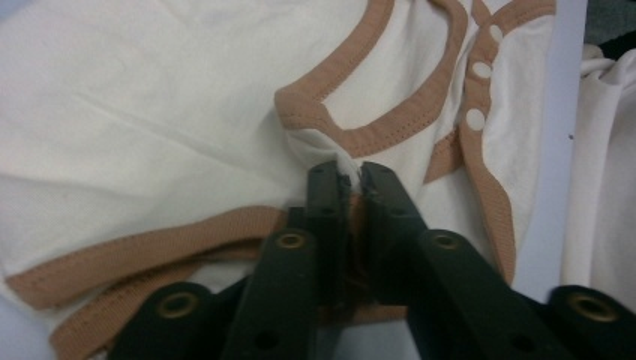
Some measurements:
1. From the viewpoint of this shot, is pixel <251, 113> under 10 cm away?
No.
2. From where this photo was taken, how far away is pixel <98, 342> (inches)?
3.1 in, roughly.
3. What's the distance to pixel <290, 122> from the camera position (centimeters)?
Its depth is about 9.9 cm.
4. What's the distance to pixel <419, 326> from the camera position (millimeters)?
70 mm, roughly.
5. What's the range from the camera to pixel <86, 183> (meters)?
Estimated at 0.107 m.
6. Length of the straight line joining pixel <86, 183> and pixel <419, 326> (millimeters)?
It comes to 110 mm.
